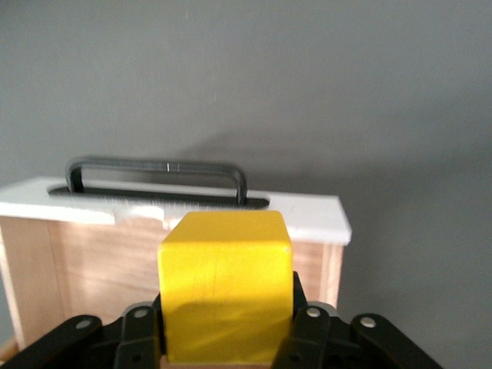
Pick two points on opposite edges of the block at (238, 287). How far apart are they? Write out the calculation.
True size: about 5.0 cm
Edges: (160, 289), (292, 286)
Size in pixels = sqrt((292 - 160)^2 + (289 - 286)^2) = 132 px
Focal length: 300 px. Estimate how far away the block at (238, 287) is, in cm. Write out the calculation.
Distance = focal length * true size / size in pixels = 300 * 5.0 / 132 = 11.4 cm
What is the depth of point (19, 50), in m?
0.39
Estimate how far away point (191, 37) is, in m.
0.35
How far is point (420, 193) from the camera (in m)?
0.37
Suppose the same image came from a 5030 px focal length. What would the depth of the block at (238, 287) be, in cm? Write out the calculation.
Distance = focal length * true size / size in pixels = 5030 * 5.0 / 132 = 190.5 cm
